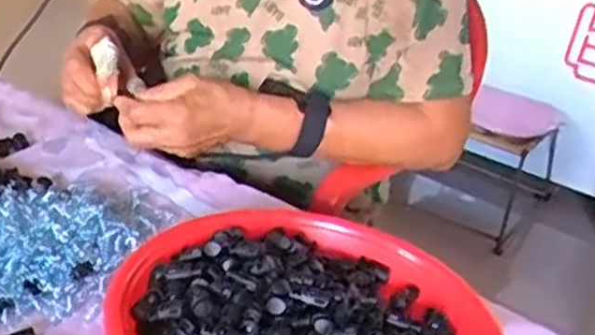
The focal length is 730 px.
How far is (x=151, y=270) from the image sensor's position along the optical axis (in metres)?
0.495

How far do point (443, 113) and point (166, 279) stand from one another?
375mm

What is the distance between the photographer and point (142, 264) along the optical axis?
0.496 meters

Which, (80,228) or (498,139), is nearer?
(80,228)

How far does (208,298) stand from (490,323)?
194mm

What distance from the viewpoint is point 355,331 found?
1.544ft

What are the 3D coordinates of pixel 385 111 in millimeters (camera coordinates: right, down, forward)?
(88, -56, 745)

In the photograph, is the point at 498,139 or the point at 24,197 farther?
the point at 498,139

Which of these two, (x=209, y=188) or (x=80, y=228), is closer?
(x=80, y=228)

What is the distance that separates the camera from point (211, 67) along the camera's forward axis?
81.2 centimetres

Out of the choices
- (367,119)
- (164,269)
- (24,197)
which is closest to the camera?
(164,269)

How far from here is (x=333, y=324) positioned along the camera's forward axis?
462 millimetres

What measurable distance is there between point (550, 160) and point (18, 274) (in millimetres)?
1629

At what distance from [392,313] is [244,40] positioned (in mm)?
378

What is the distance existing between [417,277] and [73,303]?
0.830ft

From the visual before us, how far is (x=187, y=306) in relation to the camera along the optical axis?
45.0cm

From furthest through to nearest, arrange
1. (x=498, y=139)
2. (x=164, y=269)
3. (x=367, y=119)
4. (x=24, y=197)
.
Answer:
(x=498, y=139) > (x=367, y=119) > (x=24, y=197) > (x=164, y=269)

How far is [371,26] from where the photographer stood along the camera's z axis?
2.498ft

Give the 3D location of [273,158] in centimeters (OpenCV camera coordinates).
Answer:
(-2.7, -1.0, 80.9)

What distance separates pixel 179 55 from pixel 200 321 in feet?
1.490

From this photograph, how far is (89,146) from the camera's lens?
0.705 metres

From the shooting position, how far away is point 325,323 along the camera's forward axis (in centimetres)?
45.9

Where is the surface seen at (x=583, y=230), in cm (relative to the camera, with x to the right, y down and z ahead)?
(72.9, 16.4, 191.1)
